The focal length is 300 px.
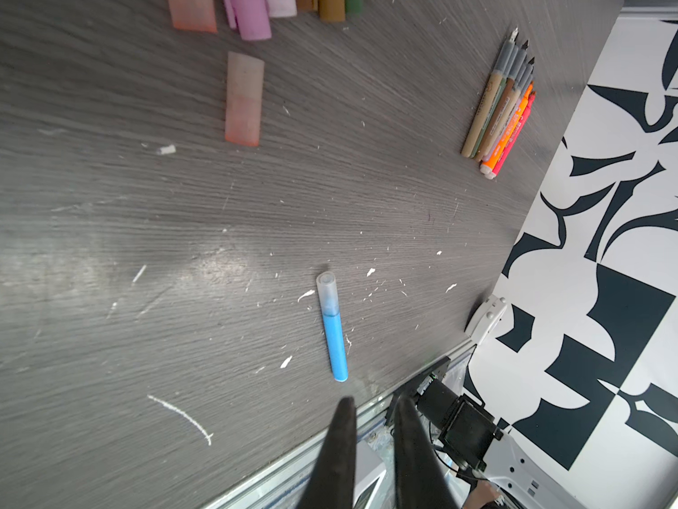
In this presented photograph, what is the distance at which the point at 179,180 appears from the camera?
0.495ft

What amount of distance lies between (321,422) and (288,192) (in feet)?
0.876

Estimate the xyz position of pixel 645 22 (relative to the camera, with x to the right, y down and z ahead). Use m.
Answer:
(0.621, -0.439, 0.526)

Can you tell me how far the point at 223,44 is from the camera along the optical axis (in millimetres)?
138

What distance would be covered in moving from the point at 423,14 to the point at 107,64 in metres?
0.192

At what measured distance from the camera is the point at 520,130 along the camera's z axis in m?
0.373

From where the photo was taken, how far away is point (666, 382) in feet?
1.709

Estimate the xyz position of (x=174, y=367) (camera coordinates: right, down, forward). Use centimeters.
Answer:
(-9.6, 6.2, 19.3)

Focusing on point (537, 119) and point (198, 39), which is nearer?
point (198, 39)

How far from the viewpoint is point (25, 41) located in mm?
106

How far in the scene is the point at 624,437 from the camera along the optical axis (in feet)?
1.867

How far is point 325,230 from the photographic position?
228 mm

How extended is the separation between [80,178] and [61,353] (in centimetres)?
7.6

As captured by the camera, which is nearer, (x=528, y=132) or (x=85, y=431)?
(x=85, y=431)

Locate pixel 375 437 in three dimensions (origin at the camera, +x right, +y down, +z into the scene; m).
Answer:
(0.060, 0.266, 0.473)

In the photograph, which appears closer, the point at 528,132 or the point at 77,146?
the point at 77,146

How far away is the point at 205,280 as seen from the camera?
0.595 feet

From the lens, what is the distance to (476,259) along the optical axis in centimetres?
50.3

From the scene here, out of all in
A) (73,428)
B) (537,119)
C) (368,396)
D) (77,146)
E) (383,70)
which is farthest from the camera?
(537,119)

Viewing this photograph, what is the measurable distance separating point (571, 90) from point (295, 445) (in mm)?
688

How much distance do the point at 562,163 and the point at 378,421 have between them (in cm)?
65.1

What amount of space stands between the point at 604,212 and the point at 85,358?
2.694 ft

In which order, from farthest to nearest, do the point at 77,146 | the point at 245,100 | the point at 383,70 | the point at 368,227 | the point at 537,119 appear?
the point at 537,119
the point at 368,227
the point at 383,70
the point at 245,100
the point at 77,146
